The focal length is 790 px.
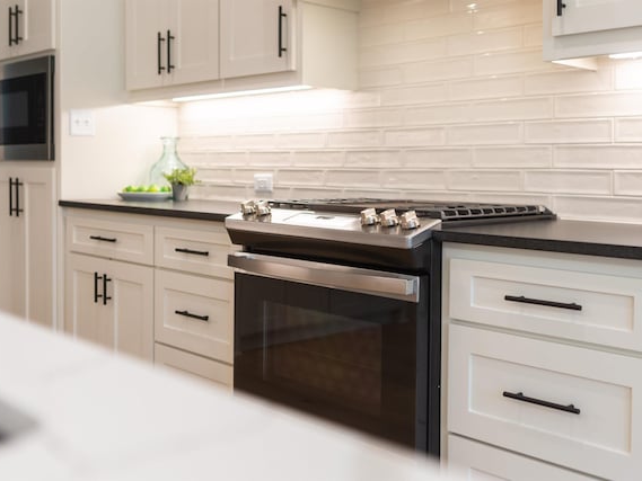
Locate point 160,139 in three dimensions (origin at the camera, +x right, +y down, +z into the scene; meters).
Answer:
(-0.81, -0.51, 4.01)

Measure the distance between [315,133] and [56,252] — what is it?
135cm

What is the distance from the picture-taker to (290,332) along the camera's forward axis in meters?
2.36

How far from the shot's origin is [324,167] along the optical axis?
3.29m

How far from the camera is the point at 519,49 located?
2605 millimetres

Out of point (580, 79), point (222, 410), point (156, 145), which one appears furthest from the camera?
point (156, 145)

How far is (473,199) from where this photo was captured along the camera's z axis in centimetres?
275

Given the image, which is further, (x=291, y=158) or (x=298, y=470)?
(x=291, y=158)

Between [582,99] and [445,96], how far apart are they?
53 cm

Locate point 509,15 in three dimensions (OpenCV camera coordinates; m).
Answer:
(0.62, -0.74, 2.63)

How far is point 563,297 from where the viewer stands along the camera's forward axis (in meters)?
1.83

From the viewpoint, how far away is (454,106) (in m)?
2.80

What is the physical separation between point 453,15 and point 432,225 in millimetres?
1068

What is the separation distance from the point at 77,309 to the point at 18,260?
1.96ft

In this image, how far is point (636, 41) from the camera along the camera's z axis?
6.59ft

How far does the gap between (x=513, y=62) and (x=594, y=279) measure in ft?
3.56

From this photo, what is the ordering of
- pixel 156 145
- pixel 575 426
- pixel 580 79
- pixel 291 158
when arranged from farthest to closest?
pixel 156 145 → pixel 291 158 → pixel 580 79 → pixel 575 426

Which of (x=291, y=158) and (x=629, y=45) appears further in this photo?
(x=291, y=158)

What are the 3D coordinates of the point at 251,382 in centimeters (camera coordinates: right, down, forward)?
(-22, 45, 249)

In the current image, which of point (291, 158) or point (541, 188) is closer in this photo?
point (541, 188)

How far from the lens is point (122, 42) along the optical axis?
152 inches

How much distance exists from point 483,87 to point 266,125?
3.77ft

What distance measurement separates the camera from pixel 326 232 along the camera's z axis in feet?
7.16
